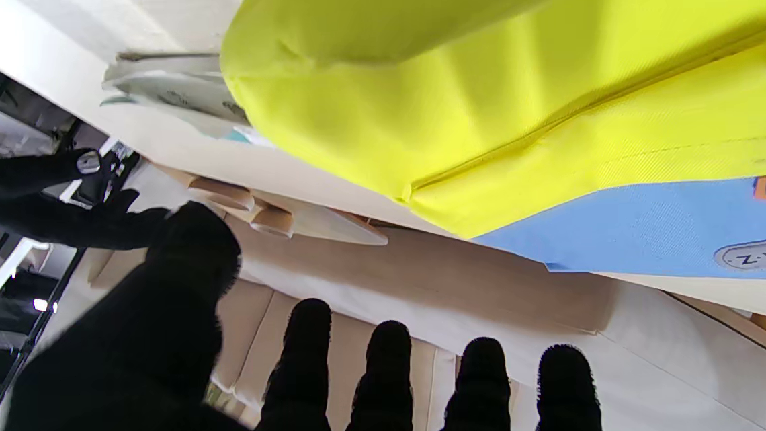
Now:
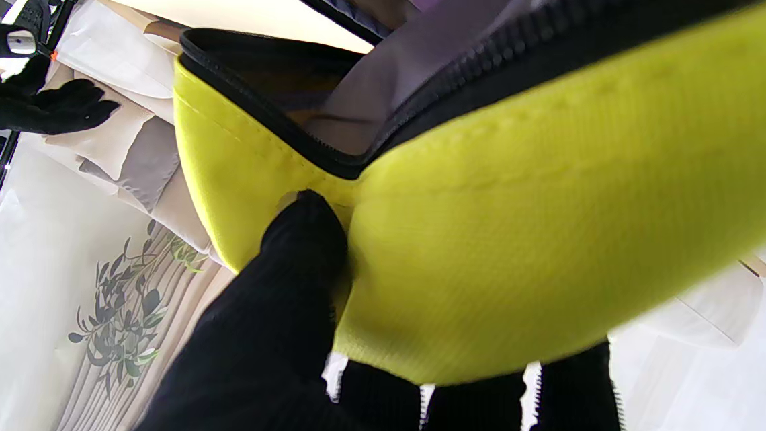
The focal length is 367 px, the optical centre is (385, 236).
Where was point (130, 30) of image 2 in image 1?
[176, 186]
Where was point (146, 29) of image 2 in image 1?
[190, 185]
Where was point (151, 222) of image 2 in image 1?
hidden
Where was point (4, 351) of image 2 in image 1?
out of view
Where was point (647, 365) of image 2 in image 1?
out of view
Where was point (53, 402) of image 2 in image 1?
out of view
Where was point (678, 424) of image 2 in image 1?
out of view
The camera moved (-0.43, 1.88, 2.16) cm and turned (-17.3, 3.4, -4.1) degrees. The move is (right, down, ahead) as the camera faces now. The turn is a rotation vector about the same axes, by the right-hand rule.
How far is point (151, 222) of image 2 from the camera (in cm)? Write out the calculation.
Match in image 1: hidden, so can't triangulate
Depth: about 78.9 cm
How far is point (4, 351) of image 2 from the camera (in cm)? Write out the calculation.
Match in image 1: out of view, so can't triangulate
Depth: about 79.7 cm
